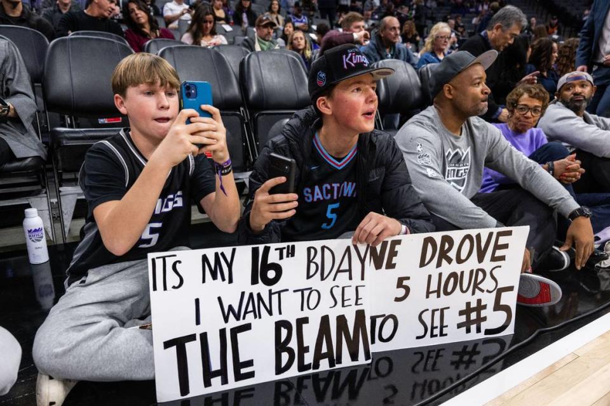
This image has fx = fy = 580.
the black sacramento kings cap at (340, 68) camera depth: 178.9 cm.
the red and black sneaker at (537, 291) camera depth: 201.0 cm.
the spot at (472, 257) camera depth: 175.6 cm.
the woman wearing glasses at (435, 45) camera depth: 455.0 cm.
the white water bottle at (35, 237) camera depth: 236.0 cm.
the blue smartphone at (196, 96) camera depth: 146.3 cm.
